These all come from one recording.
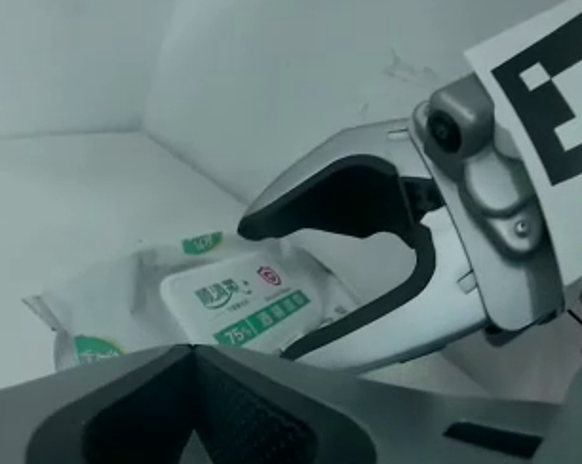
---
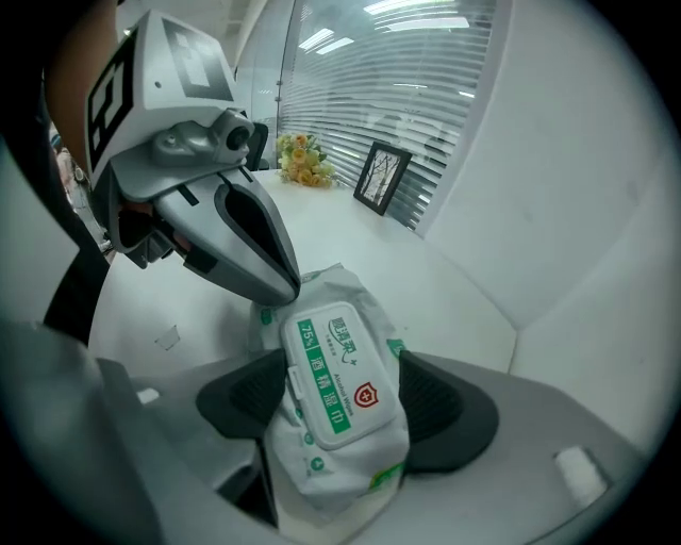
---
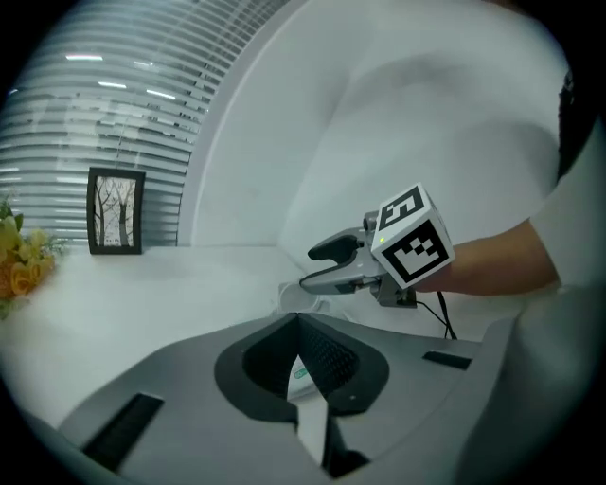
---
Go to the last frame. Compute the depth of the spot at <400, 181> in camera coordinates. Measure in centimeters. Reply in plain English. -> The distance from the camera to the spot at <400, 181> comes out to 28.0 cm.
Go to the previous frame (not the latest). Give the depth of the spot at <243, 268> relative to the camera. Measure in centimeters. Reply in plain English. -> From the lens, the spot at <243, 268> is about 8.3 cm away.
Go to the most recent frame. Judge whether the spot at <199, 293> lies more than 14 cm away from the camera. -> yes
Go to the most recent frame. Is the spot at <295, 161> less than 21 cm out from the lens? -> no
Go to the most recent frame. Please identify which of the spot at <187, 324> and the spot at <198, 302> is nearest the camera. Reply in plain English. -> Comparing how far the spot at <187, 324> and the spot at <198, 302> are from the camera, the nearer is the spot at <187, 324>.
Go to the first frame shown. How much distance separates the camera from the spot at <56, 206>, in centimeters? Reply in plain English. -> Relative to the camera, the spot at <56, 206> sits at a depth of 18.7 cm.
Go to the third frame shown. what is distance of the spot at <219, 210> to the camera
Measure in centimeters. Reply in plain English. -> The range from the camera to the spot at <219, 210> is 33.0 cm.
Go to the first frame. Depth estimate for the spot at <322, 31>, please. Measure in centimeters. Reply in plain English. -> Measured from the camera, the spot at <322, 31> is 27.8 cm away.
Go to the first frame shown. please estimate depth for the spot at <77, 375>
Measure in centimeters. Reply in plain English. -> Seen from the camera, the spot at <77, 375> lies at a depth of 6.8 cm.
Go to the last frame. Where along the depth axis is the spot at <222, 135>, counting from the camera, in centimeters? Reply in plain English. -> The estimated depth of the spot at <222, 135> from the camera is 24.2 cm.
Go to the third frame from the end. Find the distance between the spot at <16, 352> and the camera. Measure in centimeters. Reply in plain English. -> The depth of the spot at <16, 352> is 9.9 cm.
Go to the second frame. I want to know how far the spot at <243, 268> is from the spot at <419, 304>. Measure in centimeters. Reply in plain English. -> As the crow flies, the spot at <243, 268> to the spot at <419, 304> is 22.3 cm.
